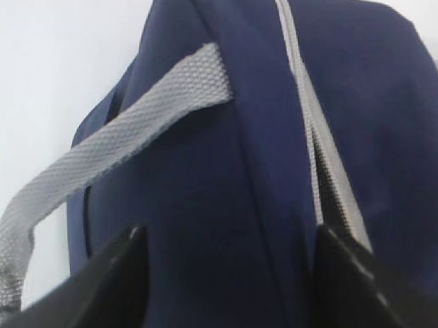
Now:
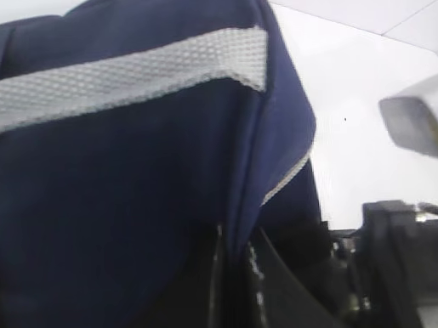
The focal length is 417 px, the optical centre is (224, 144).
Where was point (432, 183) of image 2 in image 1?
out of view
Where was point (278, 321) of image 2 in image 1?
on the gripper
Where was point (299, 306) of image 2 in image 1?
on the gripper
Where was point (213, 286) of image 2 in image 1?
on the gripper
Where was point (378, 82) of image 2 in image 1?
out of view
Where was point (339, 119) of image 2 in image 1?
out of view
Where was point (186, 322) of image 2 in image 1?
on the gripper
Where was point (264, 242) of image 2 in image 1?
on the gripper
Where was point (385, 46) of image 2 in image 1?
out of view
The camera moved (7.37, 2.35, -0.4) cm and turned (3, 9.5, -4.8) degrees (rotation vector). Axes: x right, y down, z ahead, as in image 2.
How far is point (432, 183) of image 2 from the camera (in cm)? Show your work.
Same point in image 1: out of view, so can't triangulate
Estimated depth ≈ 69.6 cm
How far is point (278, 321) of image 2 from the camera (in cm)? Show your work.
Same point in image 1: it moves with the camera, so can't triangulate
Estimated depth ≈ 7.2 cm
